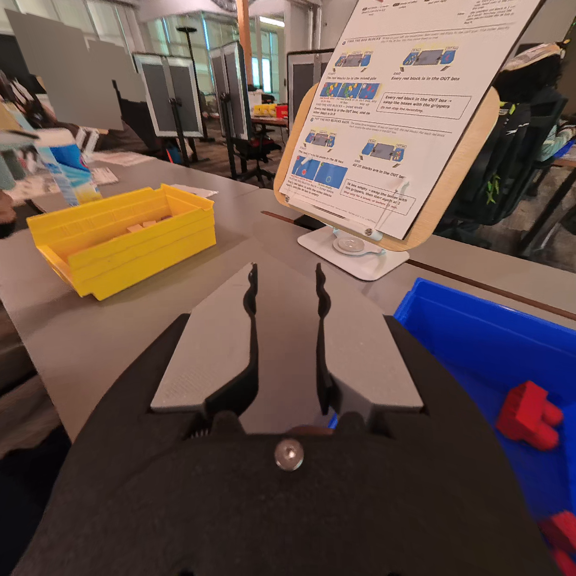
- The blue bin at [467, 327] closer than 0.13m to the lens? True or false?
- False.
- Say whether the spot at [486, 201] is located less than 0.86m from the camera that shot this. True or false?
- False.
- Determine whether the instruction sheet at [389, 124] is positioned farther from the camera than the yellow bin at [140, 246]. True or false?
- False.
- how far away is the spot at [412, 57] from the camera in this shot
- 0.366m.
